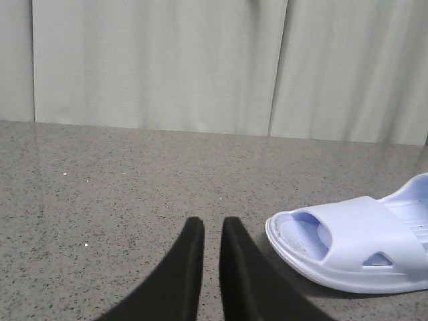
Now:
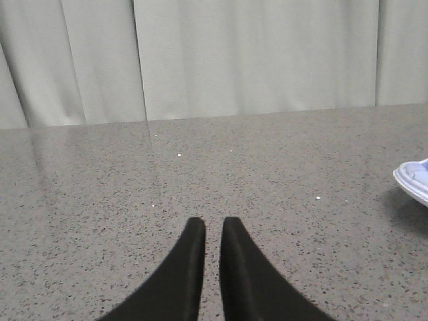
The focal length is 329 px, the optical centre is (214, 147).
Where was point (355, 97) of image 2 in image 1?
[251, 126]
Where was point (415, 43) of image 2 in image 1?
[306, 86]
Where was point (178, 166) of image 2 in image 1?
[61, 189]
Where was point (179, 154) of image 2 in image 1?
[65, 173]
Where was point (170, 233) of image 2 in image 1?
[36, 280]
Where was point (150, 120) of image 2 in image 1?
[39, 121]
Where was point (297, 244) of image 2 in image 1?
hidden
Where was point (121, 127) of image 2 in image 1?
[0, 126]
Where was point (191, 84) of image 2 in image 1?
[91, 90]
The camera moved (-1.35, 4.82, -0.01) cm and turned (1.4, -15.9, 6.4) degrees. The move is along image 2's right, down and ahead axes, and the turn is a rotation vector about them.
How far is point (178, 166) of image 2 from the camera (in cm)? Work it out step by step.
Match in image 1: (61, 189)
Lens distortion: small
With the camera's turn undone = (61, 189) rotated by (-1.4, 15.9, -6.4) degrees = (167, 204)
Disparity in y = 204 - 166 = 38 px
Pixels from centre = 204 - 147 = 57 px
Depth = (focal length * move down - pixels from centre * move ahead) / disparity = (329 * 4.82 - 57 * (-0.01)) / 38 = (1585.78 - (-0.57)) / 38 = 1586.35 / 38 = 41.7 cm
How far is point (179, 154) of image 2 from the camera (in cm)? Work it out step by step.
Match in image 1: (65, 173)
Lens distortion: small
With the camera's turn undone = (65, 173) rotated by (-1.4, 15.9, -6.4) degrees = (168, 189)
Disparity in y = 189 - 154 = 35 px
Pixels from centre = 189 - 147 = 42 px
Depth = (focal length * move down - pixels from centre * move ahead) / disparity = (329 * 4.82 - 42 * (-0.01)) / 35 = (1585.78 - (-0.42)) / 35 = 1586.2 / 35 = 45.3 cm
